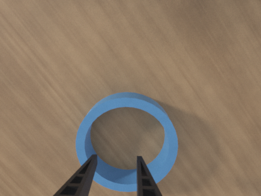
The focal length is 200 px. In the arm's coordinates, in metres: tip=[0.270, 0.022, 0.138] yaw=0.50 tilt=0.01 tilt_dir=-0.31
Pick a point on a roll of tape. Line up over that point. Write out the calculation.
Roll of tape: at (126, 176)
Going straight down, the gripper lands at: (121, 128)
Gap right in the image ≈ 0.006 m
Gap up in the image ≈ -0.047 m
Image right, in the arm's axes = (cos(yaw), sin(yaw)) = (cos(0.50), sin(0.50)) = (0.878, 0.479)
Image up, in the arm's axes = (-sin(yaw), cos(yaw)) = (-0.479, 0.878)
Move = gap right * image right + gap up * image up = 0.006 * (0.878, 0.479) + (-0.047) * (-0.479, 0.878) = (0.028, -0.038) m
Target = tip + move = (0.270, 0.022) + (0.028, -0.038) = (0.298, -0.016) m
Length of the move = sqrt(0.028^2 + (-0.038)^2) = 0.047 m
Lined up to begin with (within 0.02 m)? 0.047 >= 0.02, so no
